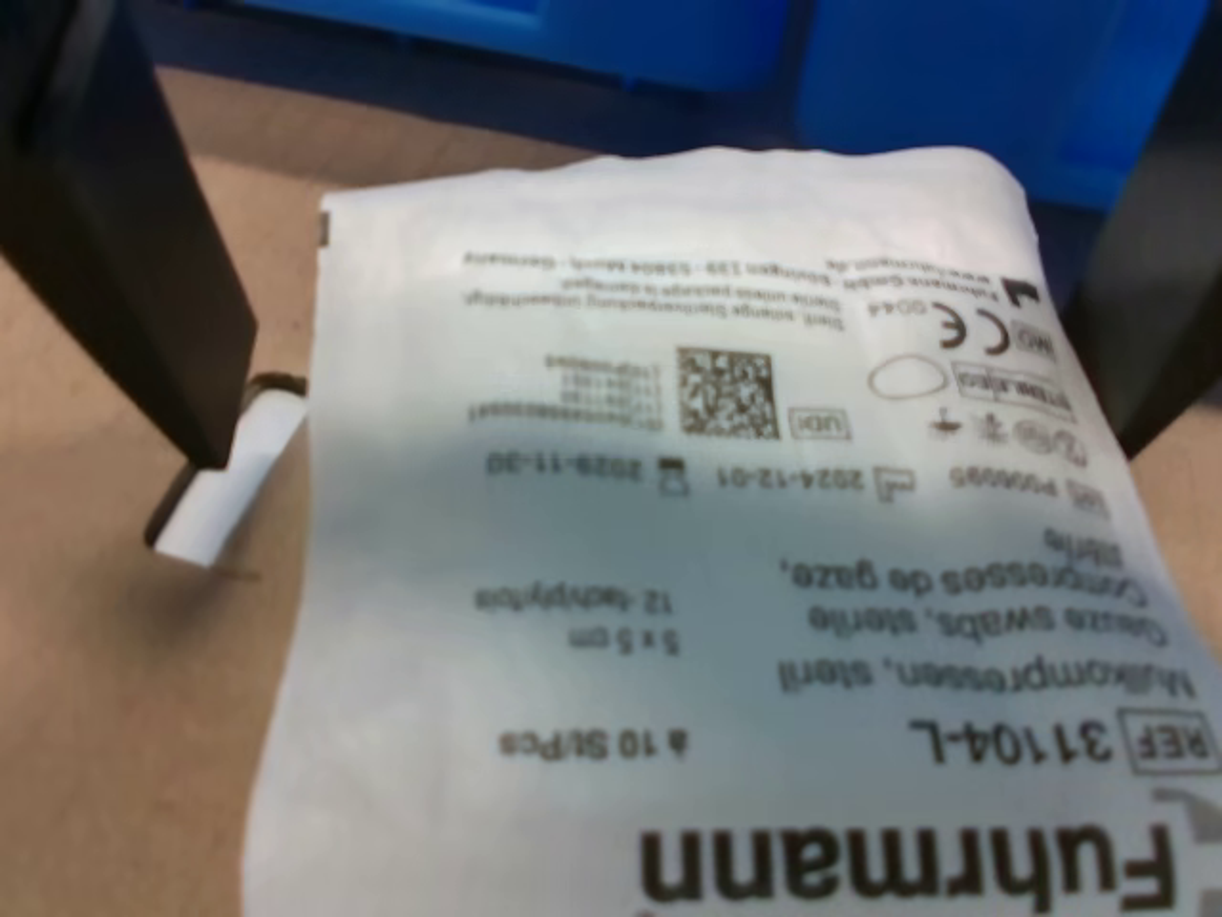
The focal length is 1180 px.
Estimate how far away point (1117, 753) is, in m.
0.09
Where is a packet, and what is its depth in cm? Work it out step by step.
Position in the image: (728, 574)
Opposite edges: (312, 533), (1152, 533)
Span in pixels = 1152 - 312 = 840 px
True span ≈ 6.9 cm
Depth = focal length * true span / span in pixels = 1180 * 6.9 / 840 = 9.7 cm
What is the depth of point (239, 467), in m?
0.12
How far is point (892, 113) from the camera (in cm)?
14.1
